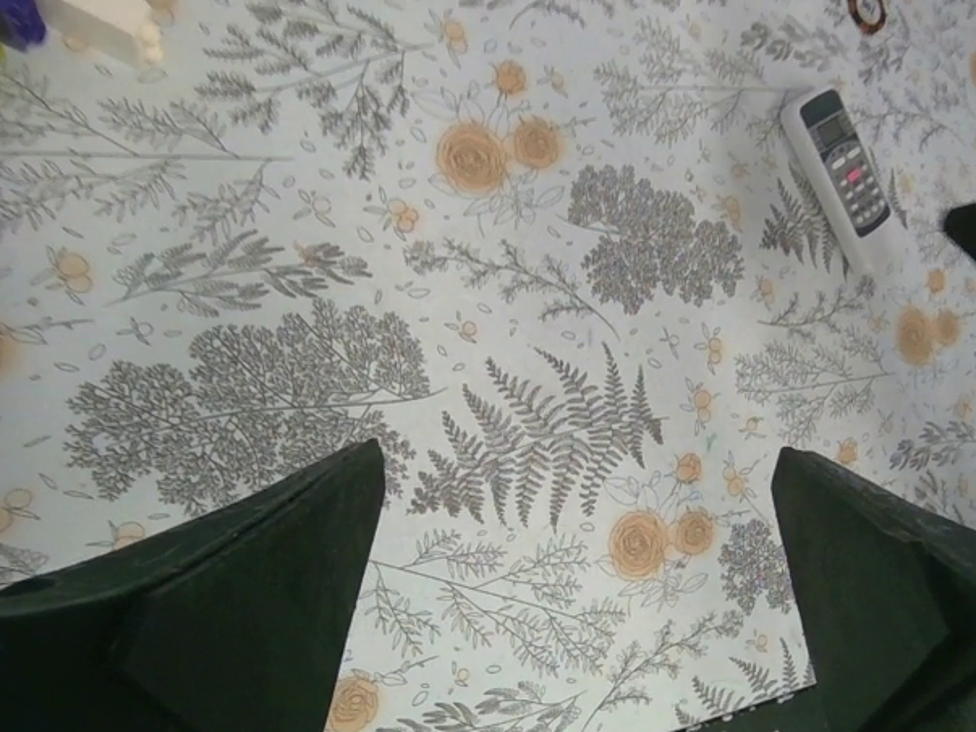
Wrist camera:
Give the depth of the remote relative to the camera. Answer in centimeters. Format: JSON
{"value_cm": 48.7}
